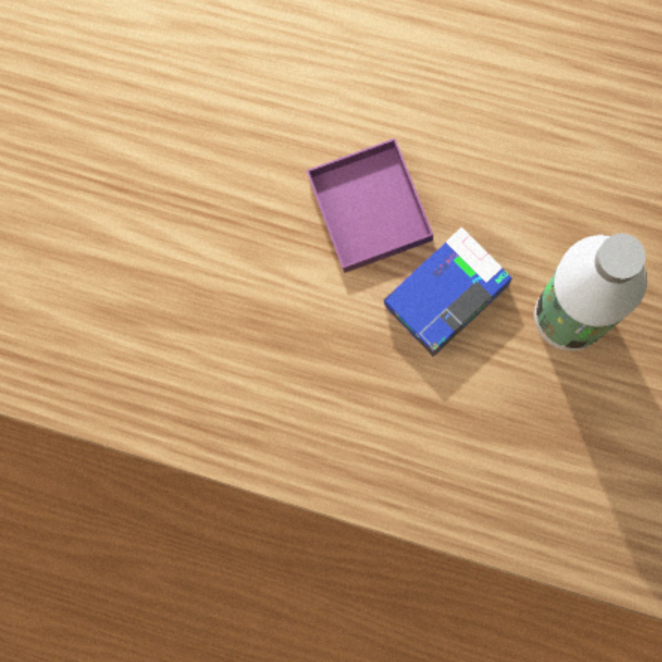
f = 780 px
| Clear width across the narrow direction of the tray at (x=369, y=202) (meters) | 0.08 metres |
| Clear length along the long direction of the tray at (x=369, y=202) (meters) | 0.09 metres |
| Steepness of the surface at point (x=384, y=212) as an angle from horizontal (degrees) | 0 degrees |
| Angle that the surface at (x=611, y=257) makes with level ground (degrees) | 0 degrees |
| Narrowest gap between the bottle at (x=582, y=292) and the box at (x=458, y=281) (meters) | 0.03 metres |
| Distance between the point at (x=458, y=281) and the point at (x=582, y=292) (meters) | 0.14 metres |
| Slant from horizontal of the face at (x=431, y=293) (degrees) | 0 degrees |
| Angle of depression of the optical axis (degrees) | 77 degrees |
